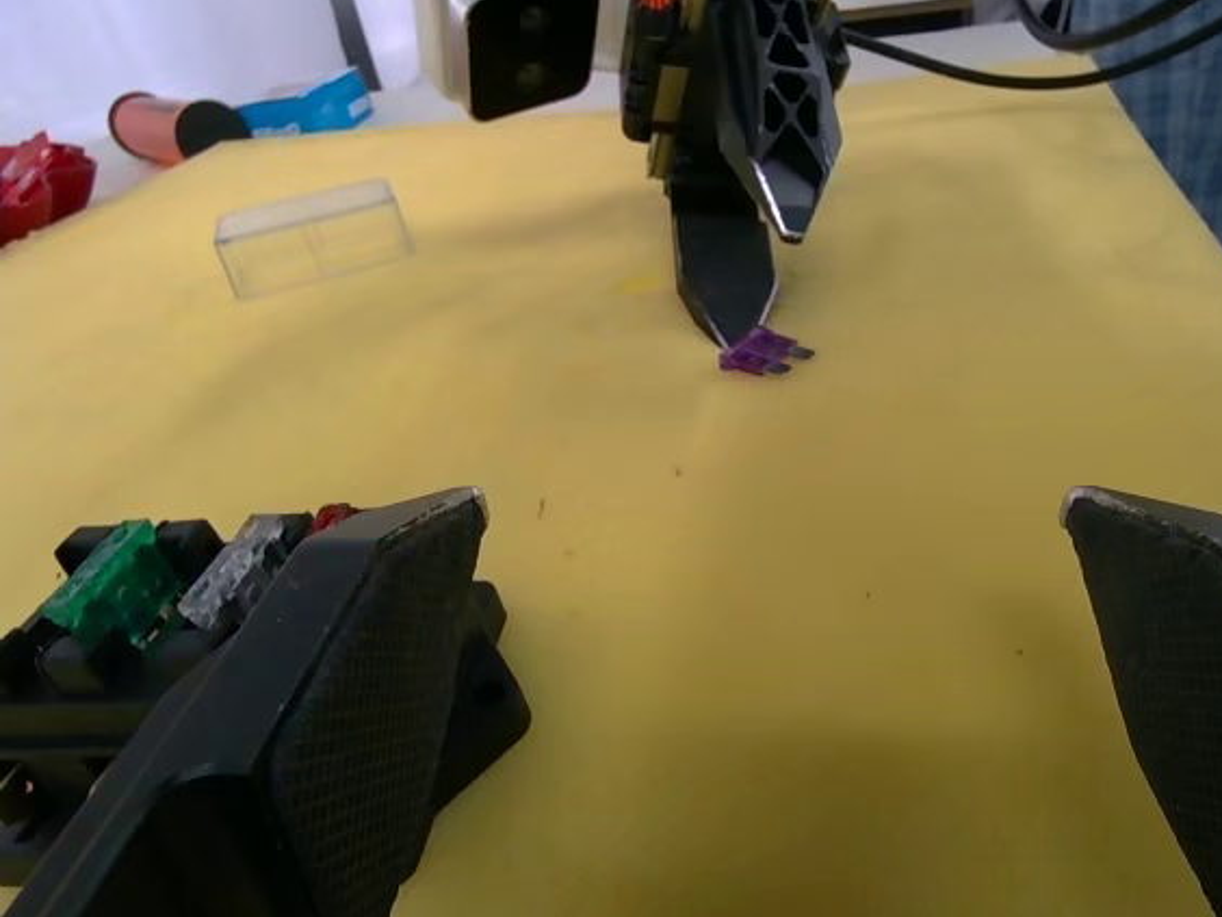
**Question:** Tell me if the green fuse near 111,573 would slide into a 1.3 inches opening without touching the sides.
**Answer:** Yes

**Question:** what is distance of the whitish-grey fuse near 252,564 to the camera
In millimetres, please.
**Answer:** 120

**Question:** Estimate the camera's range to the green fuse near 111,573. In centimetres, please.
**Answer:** 12.1

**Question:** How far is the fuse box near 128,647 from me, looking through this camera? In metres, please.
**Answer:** 0.119

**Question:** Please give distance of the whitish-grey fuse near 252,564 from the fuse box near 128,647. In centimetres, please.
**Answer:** 2.1

